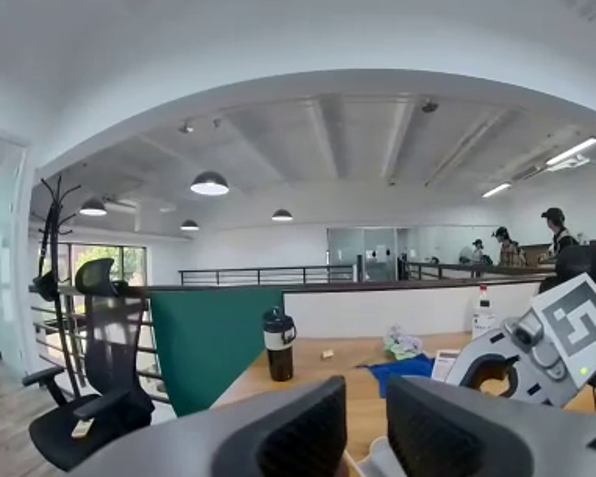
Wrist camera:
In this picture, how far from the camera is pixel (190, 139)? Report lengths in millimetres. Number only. 4118
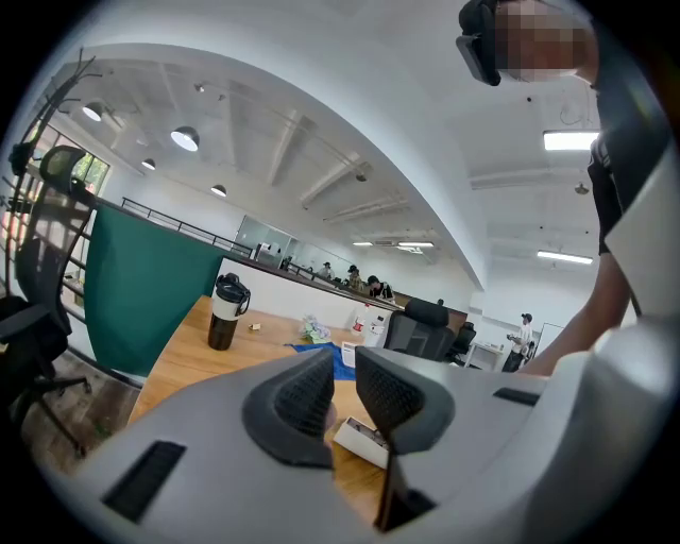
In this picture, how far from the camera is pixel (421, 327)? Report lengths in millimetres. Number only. 1154
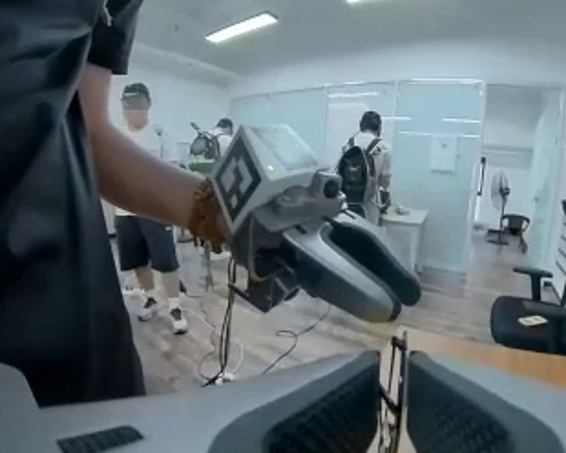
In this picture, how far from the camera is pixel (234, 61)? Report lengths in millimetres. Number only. 4689
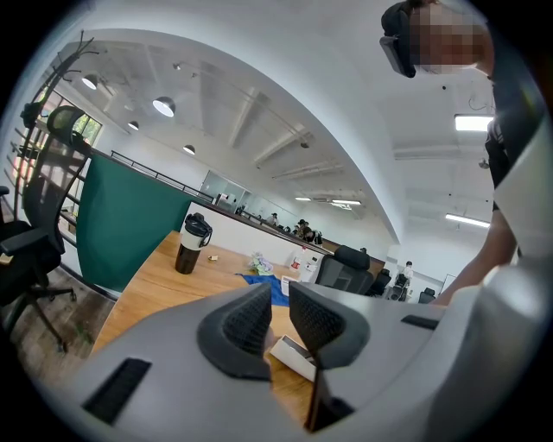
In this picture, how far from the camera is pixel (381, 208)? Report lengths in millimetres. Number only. 2028
